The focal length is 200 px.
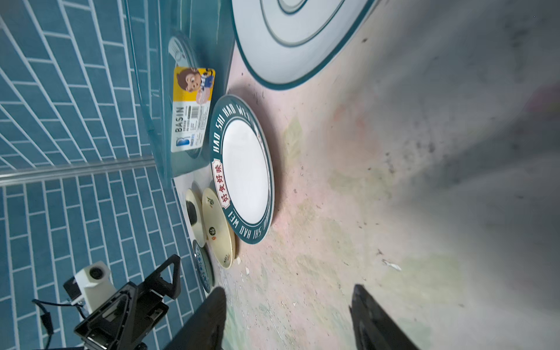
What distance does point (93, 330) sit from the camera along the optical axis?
0.250m

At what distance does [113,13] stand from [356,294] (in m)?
0.581

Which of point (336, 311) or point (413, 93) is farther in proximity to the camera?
point (336, 311)

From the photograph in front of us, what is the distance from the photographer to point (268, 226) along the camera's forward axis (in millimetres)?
220

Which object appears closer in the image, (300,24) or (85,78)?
(300,24)

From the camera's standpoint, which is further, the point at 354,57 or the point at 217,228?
the point at 217,228

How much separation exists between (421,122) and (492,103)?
2.6 cm

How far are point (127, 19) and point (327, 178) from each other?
1.677ft

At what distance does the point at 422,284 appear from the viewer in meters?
0.117

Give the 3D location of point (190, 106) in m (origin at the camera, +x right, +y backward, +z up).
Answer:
(-0.117, -0.262, 0.083)

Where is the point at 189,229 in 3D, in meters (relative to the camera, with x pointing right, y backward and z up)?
(-0.338, -0.737, -0.191)

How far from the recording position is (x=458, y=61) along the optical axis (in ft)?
0.297

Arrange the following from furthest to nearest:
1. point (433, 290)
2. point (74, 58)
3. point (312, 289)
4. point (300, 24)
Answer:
point (74, 58)
point (312, 289)
point (300, 24)
point (433, 290)

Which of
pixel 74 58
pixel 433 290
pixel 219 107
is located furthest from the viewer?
pixel 74 58

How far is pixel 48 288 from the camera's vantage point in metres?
0.600

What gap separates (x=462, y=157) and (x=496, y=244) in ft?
0.131

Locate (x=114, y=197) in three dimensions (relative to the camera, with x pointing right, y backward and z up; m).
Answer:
(-0.635, -0.762, -0.083)

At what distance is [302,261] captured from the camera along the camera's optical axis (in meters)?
0.211

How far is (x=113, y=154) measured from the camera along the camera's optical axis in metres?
0.751

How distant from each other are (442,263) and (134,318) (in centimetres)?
35.6

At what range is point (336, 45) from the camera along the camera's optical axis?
124 millimetres

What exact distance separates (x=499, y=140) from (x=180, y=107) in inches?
11.25

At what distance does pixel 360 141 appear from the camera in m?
0.135
